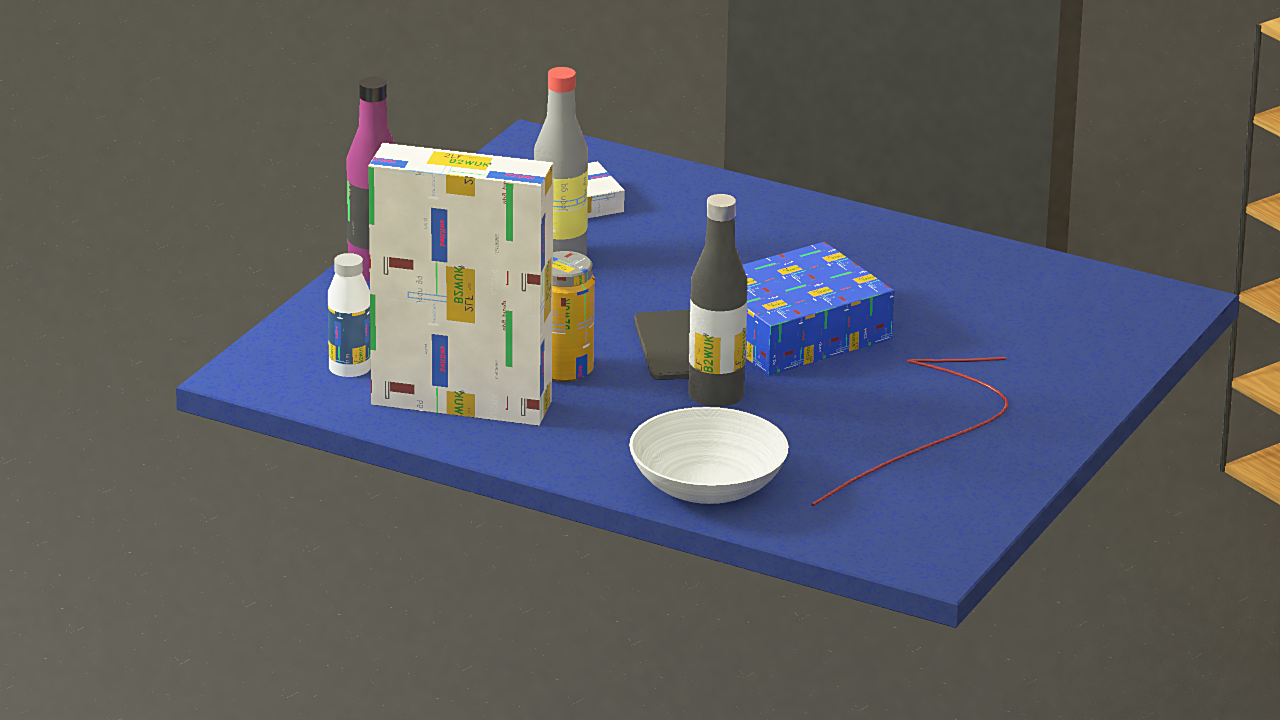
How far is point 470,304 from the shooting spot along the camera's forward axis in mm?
5228

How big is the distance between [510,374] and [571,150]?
1.214ft

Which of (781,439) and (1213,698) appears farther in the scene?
(1213,698)

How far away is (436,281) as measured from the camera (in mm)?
5224

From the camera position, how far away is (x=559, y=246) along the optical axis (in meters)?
5.576

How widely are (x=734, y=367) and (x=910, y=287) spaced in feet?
1.128

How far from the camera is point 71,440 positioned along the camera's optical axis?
22.612ft

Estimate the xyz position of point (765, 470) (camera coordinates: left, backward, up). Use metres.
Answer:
(-0.130, -5.171, -0.114)

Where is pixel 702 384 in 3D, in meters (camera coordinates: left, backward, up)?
(-0.066, -5.313, -0.026)

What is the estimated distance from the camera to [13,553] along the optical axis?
21.728 ft

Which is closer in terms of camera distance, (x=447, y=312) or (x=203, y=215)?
(x=447, y=312)

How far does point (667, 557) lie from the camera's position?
21.786 feet

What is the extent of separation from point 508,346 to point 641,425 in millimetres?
171

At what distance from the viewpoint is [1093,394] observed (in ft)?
17.580

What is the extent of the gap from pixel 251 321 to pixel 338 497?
52.5 cm

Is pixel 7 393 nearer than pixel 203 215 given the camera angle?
Yes

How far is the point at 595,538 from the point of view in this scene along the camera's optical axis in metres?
6.681
